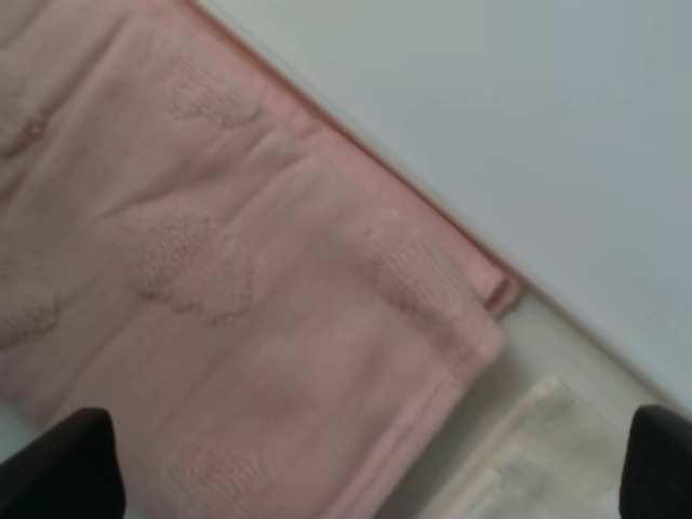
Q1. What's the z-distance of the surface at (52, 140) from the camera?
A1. Roughly 7.3 in

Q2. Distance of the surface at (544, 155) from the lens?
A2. Roughly 8.6 in

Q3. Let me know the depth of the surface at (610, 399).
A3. Roughly 8.4 in

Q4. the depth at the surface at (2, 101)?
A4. Roughly 7.2 in

